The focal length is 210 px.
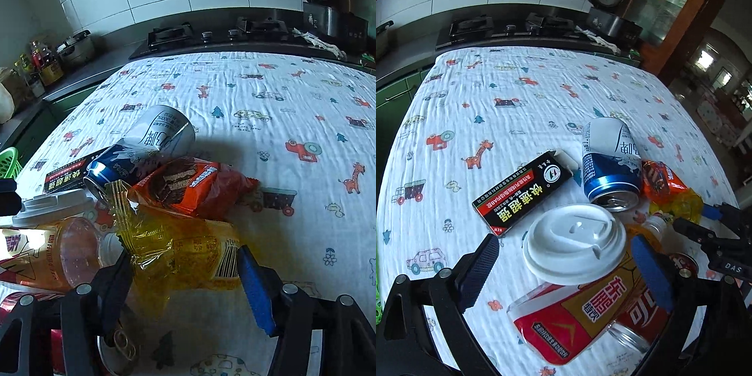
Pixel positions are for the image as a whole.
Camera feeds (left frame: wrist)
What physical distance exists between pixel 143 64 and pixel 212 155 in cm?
47.4

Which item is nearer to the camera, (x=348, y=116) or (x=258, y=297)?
(x=258, y=297)

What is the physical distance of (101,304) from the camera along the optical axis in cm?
6.5

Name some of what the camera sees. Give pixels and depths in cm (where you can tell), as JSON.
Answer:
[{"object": "orange snack bag", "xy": [193, 187], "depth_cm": 13.8}, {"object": "yellow wrapper", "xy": [185, 246], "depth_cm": 10.0}, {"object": "red can", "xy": [58, 331]}]

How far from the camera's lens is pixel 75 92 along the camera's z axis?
0.727 m

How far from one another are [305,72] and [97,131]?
43.5 centimetres

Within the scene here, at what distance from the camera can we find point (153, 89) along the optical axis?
0.381 metres

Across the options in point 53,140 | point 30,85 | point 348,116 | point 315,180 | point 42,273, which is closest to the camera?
point 42,273

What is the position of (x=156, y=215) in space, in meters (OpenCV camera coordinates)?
(-0.017, 0.014, 0.108)

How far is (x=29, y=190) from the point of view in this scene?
0.889 feet

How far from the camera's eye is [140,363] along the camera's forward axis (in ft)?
0.371

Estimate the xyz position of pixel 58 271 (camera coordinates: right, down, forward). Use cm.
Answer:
(-8.9, 5.7, 11.4)

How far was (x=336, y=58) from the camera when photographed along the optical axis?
530 mm

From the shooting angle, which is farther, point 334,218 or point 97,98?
point 97,98

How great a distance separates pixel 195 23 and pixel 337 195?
46.72 inches

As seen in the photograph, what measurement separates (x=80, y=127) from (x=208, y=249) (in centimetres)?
36.4

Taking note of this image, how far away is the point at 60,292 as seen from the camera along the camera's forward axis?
0.115 meters

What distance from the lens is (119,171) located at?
15.9 centimetres
